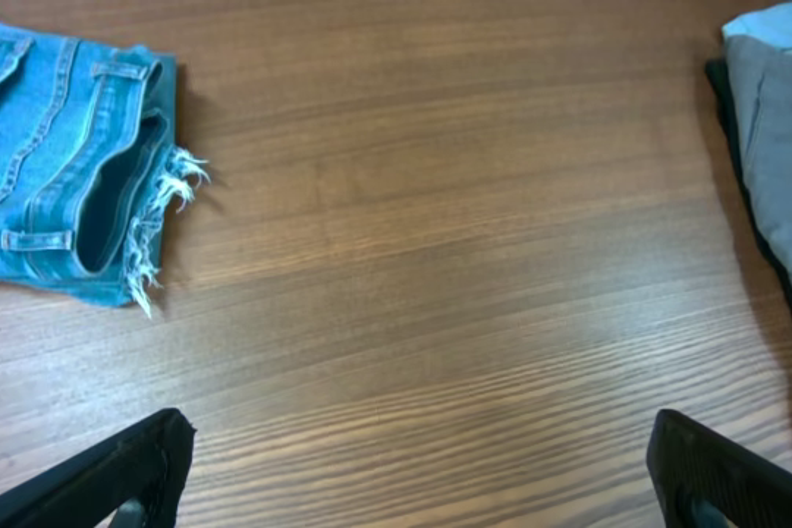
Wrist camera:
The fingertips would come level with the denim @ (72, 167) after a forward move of 0.269 meters.
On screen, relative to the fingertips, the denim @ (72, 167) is higher.
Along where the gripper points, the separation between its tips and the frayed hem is 0.319 meters.
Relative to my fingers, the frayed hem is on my left.
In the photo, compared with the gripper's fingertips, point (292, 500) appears lower.
